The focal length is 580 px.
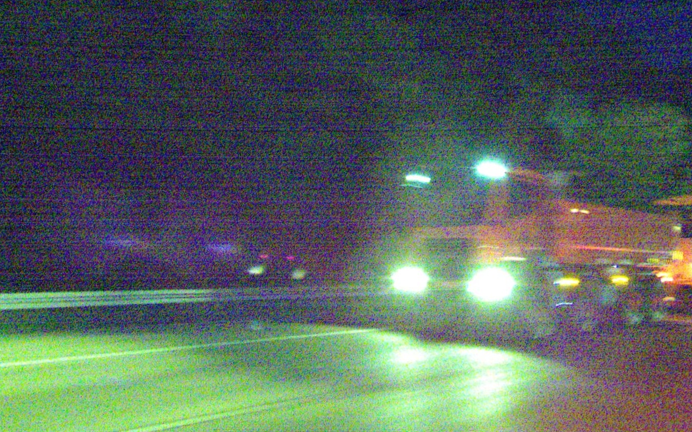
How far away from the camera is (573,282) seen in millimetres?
12379

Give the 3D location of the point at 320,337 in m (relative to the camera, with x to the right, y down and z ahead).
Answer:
(-0.48, 2.19, 10.63)

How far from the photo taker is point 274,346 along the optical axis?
953 centimetres

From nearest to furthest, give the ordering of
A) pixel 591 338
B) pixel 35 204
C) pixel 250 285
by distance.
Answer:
pixel 591 338 < pixel 35 204 < pixel 250 285

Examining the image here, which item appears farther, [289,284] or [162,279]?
[289,284]

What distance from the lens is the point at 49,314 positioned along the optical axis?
12755 millimetres

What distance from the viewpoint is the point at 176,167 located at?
19969 mm

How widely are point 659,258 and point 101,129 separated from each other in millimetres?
16992

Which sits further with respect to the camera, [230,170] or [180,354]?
[230,170]

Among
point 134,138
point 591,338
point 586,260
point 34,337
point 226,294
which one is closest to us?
point 34,337

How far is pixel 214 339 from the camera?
10.2m

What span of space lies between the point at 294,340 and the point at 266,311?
5.35 meters

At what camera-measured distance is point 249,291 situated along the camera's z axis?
14.6m

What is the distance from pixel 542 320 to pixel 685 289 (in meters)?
9.40

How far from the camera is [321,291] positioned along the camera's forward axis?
16.2m

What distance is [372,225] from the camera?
2475cm

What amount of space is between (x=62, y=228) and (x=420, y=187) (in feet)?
32.1

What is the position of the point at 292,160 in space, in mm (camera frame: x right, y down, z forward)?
(-2274, -2204, 24331)

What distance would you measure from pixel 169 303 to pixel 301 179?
9.85m

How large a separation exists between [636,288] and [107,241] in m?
13.6

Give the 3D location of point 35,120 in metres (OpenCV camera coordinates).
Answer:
(-9.40, -2.79, 17.31)

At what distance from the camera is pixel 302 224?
21218 millimetres

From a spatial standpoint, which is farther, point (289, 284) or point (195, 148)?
point (195, 148)
